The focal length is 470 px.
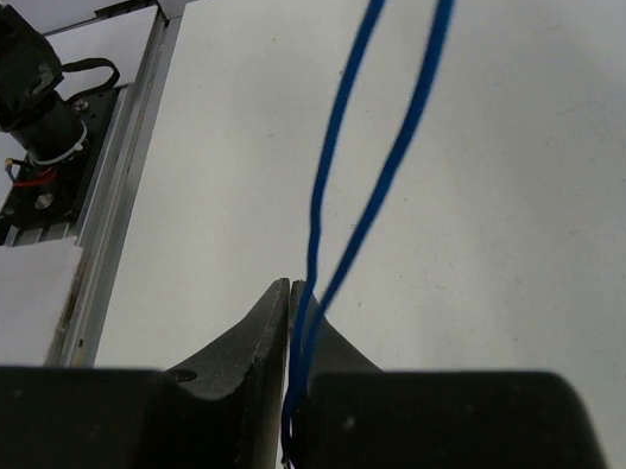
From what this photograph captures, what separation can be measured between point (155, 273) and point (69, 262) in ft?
0.305

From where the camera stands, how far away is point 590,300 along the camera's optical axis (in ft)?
0.919

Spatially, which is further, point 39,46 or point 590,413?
point 39,46

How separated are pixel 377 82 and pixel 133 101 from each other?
0.968ft

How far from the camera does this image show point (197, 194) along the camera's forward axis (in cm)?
42.2

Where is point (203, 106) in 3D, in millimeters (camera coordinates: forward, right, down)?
(503, -118, -139)

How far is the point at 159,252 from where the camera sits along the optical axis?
39.0cm

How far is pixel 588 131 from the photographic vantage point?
0.357 metres

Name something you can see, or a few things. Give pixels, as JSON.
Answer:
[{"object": "blue cord", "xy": [406, 130]}]

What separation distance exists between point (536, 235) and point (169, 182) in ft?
1.044

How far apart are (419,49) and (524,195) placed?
211mm

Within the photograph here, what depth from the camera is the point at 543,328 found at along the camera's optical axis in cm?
27.8

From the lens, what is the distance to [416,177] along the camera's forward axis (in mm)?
372

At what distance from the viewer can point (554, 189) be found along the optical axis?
33.3 cm

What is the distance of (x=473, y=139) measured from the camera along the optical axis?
381 millimetres

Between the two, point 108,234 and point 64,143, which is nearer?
point 108,234

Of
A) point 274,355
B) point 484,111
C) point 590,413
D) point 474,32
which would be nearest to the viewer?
point 274,355

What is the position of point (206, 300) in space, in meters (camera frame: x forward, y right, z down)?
(0.349, -0.081, 0.050)
